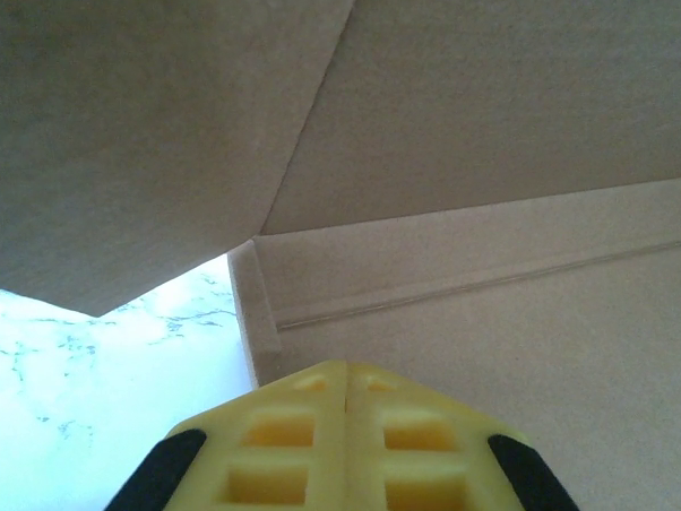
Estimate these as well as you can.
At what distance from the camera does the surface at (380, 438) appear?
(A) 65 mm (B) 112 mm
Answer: A
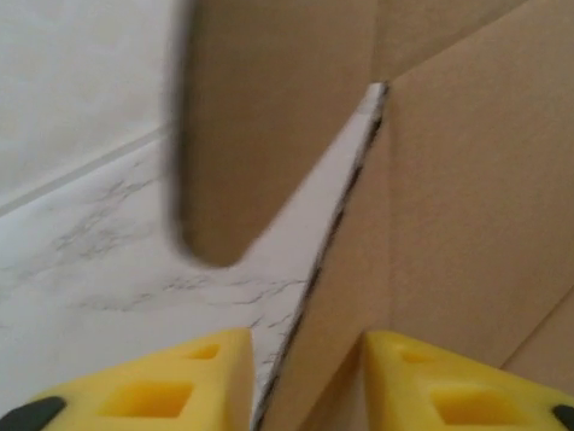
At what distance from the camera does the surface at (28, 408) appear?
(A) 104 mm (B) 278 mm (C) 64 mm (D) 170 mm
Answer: C
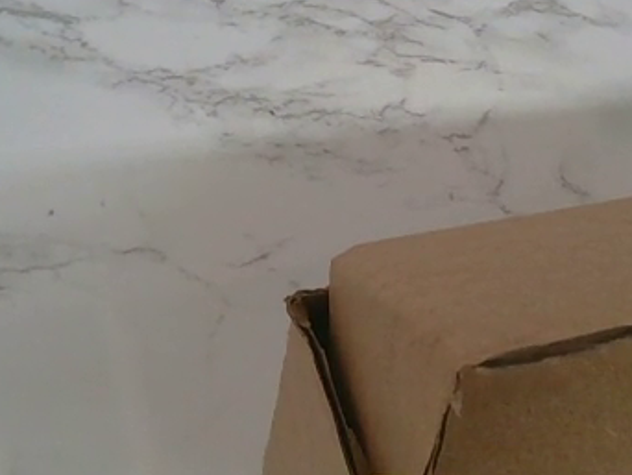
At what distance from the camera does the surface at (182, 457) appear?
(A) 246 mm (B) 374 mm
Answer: A
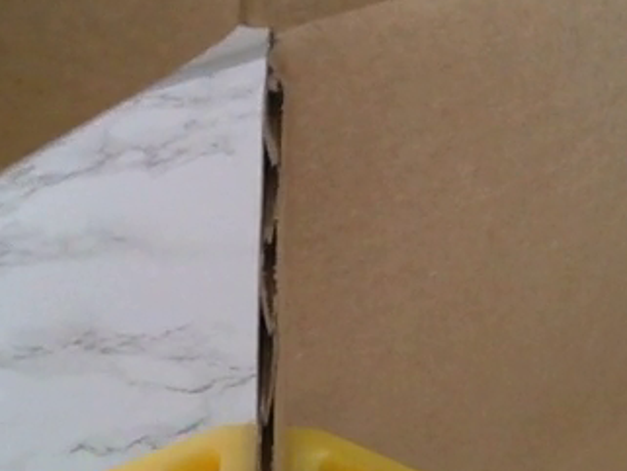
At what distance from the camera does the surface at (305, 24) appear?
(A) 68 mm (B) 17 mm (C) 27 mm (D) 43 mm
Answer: A
